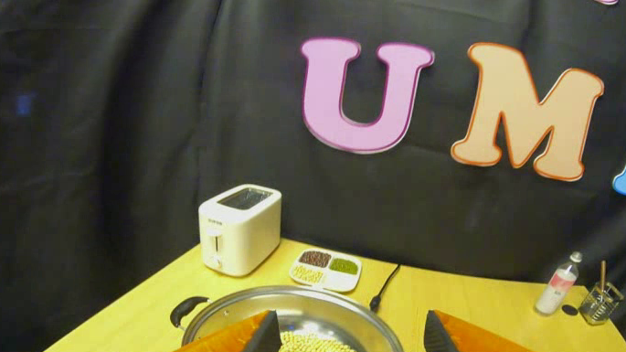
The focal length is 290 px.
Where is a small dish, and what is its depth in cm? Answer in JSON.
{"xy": [326, 270], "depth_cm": 62.6}
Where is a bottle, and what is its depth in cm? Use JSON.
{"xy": [558, 283], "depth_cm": 49.0}
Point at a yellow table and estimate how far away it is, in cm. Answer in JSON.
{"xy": [481, 293], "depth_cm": 61.7}
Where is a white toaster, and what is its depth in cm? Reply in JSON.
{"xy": [239, 227], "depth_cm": 52.0}
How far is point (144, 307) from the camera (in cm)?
38.5
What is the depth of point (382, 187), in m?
0.660
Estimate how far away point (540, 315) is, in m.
0.525
